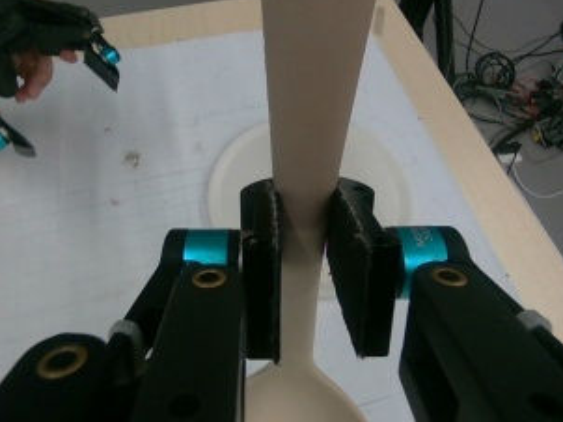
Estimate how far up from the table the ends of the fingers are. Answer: The tool tip's height over the table is 10.6 inches.
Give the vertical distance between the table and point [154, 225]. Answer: Point [154, 225] is 0.0 inches above the table.
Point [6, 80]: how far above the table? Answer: Point [6, 80] is 5.0 inches above the table.
